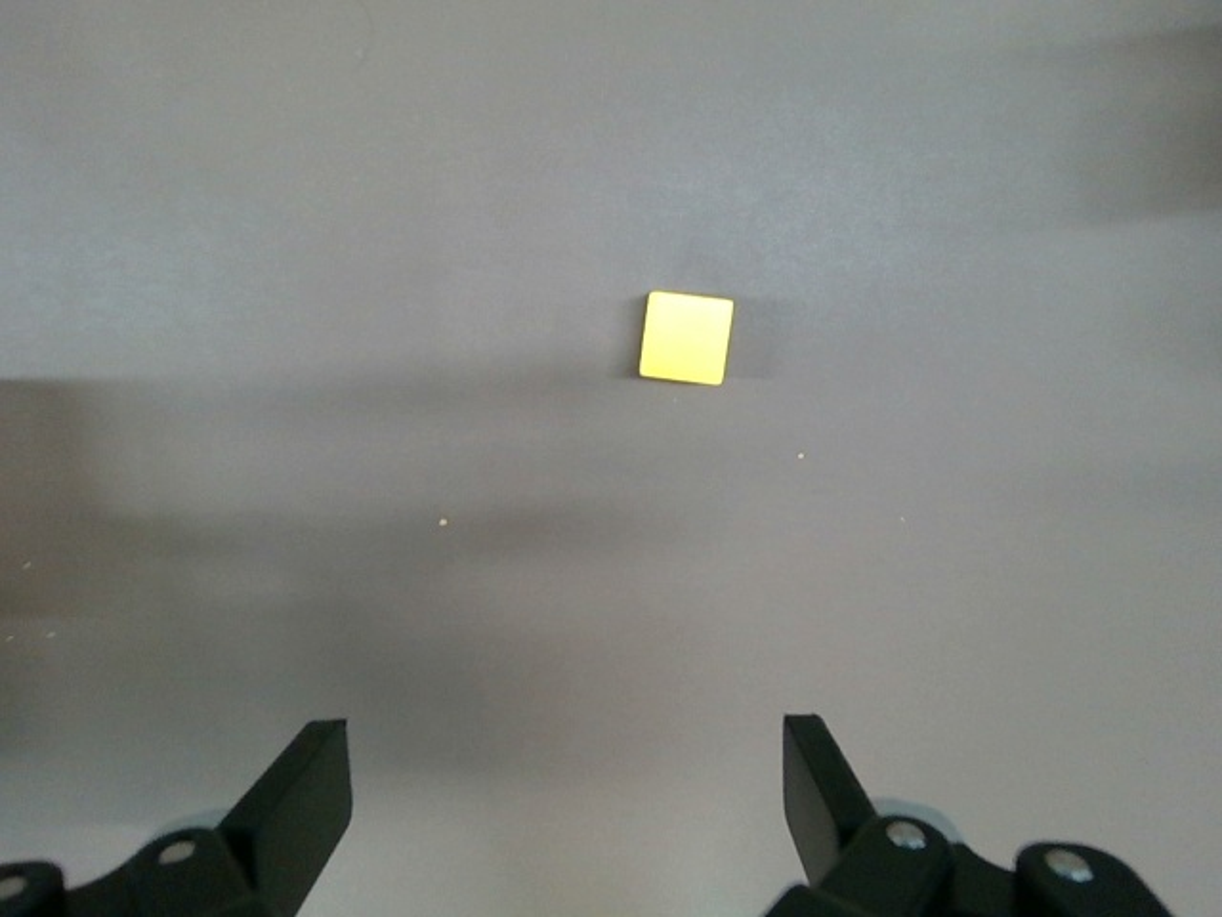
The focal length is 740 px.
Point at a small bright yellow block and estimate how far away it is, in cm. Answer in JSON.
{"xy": [684, 348], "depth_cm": 42.8}
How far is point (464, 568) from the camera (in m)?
0.518
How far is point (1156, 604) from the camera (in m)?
0.499
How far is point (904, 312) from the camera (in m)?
0.465
